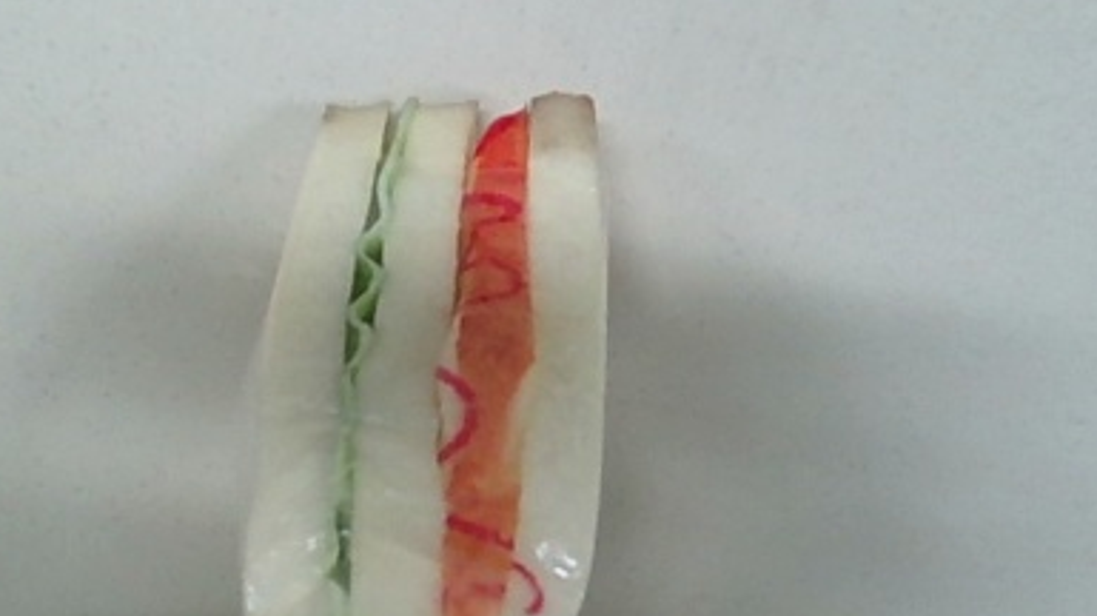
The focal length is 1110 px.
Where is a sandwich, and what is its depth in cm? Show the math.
Position in the image: (425, 486)
Edges: (240, 573), (584, 597)
Apparent size = √((584 - 240)² + (597 - 573)²) = 345 px
Physical size ≈ 4.2 cm
Depth = focal length · physical size / apparent size = 1110 · 4.2 / 345 = 13.5 cm
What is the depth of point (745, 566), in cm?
22.9
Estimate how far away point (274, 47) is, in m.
0.194
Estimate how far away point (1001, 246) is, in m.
0.212
